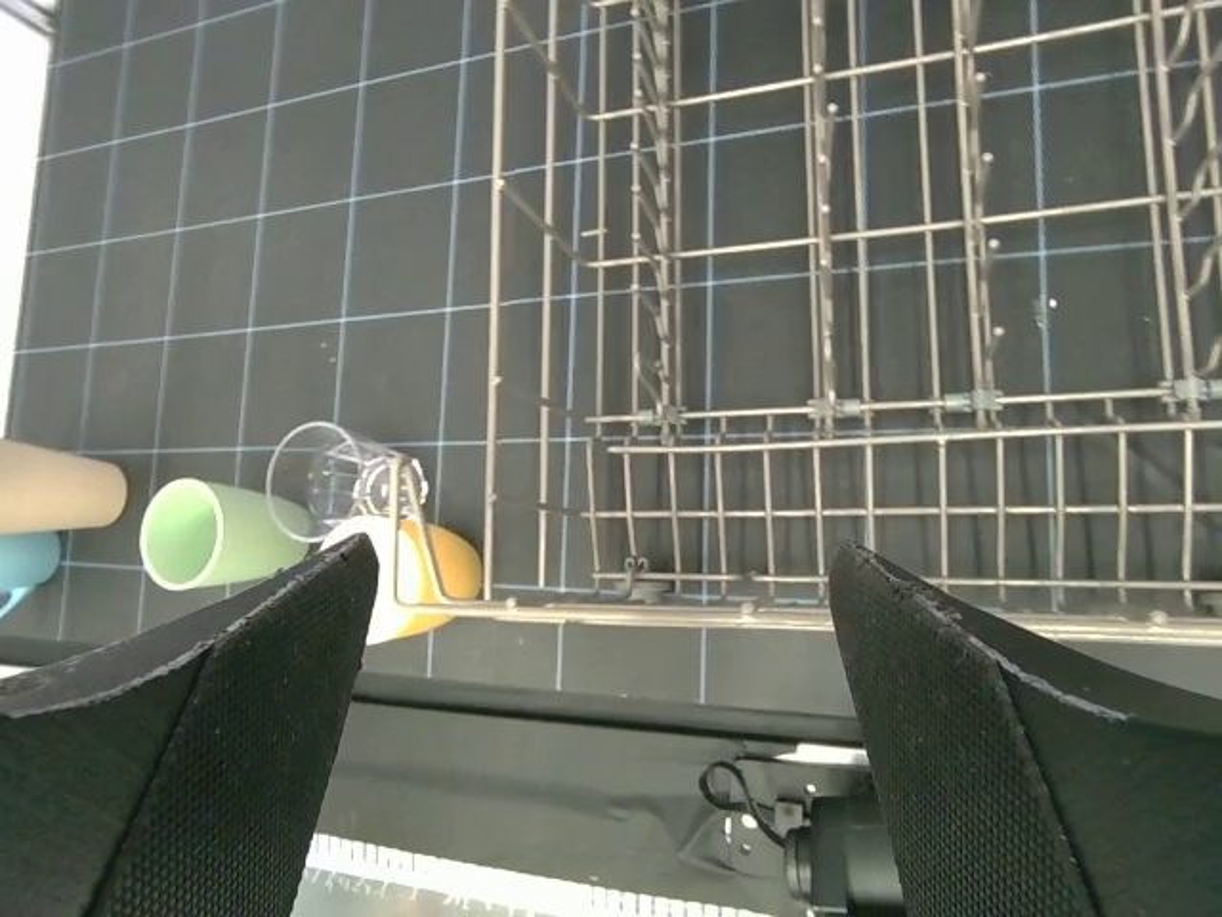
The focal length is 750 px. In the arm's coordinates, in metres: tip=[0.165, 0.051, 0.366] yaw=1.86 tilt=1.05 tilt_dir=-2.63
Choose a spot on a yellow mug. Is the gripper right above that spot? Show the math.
Yellow mug: at (461, 572)
Spot straight below the gripper: (806, 556)
Error right in the picture ≈ -0.228 m
Error up in the picture ≈ -0.013 m
Picture right, in the arm's axes = (cos(yaw), sin(yaw)) = (cos(1.86), sin(1.86)) = (-0.285, 0.958)
Picture up, in the arm's axes = (-sin(yaw), cos(yaw)) = (-0.958, -0.285)
Move = error right × picture right + error up × picture up = -0.228 × (-0.285, 0.958) + (-0.013) × (-0.958, -0.285) = (0.077, -0.215) m
Target = tip + move = (0.165, 0.051) + (0.077, -0.215) = (0.242, -0.164) m
Length of the move = √(0.077² + (-0.215)²) = 0.228 m
Lined up (within 0.02 m)? 0.228 ≥ 0.02, so no
